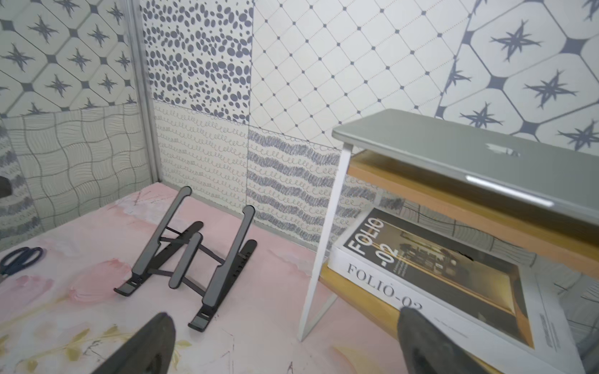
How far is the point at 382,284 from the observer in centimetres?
33.8

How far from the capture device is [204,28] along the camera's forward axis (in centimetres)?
59.5

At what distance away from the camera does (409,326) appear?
91 millimetres

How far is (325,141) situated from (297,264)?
0.954ft

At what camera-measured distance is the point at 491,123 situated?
445mm

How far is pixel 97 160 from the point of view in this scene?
678mm

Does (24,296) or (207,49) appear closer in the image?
(24,296)

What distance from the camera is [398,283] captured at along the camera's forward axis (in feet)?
1.061

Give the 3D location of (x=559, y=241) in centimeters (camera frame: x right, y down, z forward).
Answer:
(20.2, 4.0, 20.3)

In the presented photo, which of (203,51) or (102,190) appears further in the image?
(102,190)

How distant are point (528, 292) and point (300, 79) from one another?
509 mm

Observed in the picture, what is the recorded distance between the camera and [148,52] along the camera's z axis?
0.693m

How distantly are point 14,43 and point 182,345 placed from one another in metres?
0.673

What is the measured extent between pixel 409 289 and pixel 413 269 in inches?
1.56

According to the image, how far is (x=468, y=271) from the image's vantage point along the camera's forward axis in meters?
0.364

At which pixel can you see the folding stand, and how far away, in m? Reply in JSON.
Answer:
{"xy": [228, 259], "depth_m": 0.486}

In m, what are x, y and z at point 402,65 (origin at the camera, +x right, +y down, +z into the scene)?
(0.190, -0.210, 0.463)
